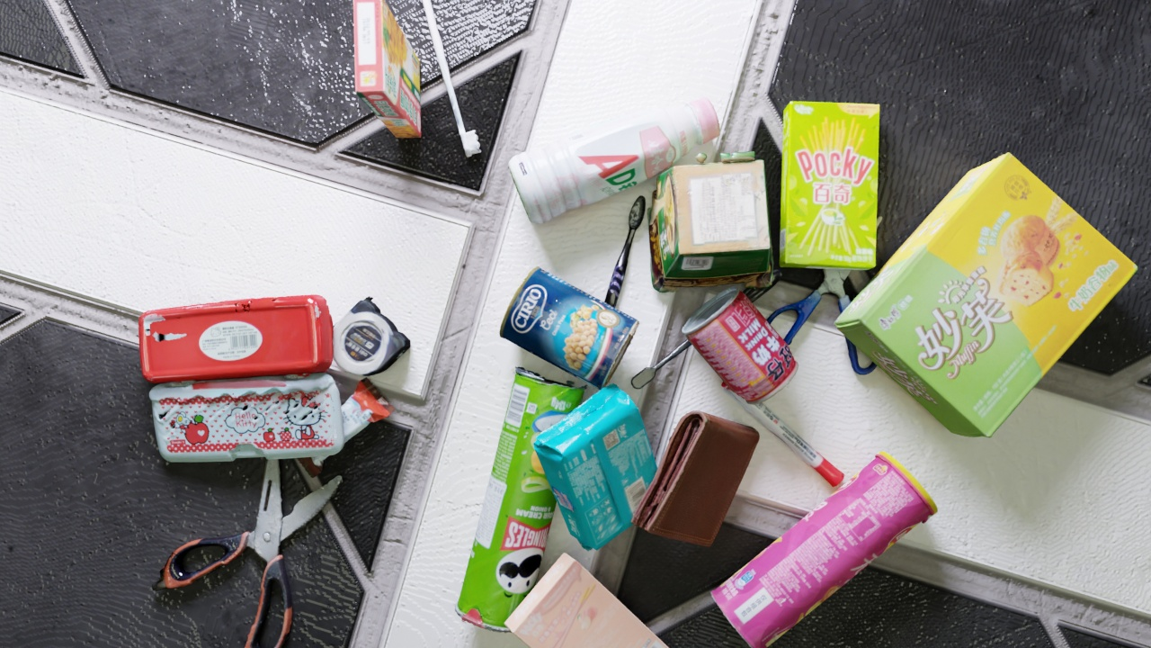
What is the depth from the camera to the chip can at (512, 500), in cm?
77.5
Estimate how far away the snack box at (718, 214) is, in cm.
74.6
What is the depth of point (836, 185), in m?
0.77
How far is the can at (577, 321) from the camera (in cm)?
76.5
